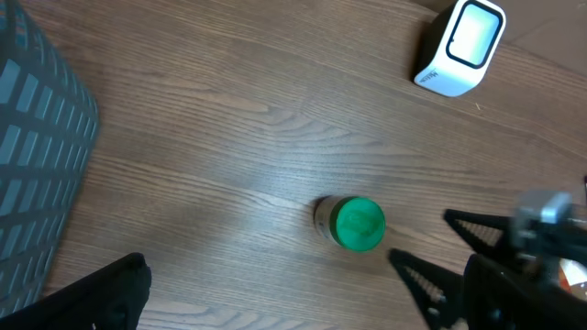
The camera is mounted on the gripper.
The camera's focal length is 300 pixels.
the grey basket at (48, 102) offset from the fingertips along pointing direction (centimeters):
15.2
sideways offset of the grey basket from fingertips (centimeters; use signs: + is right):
-18.9
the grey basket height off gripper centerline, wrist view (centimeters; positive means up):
+1.7
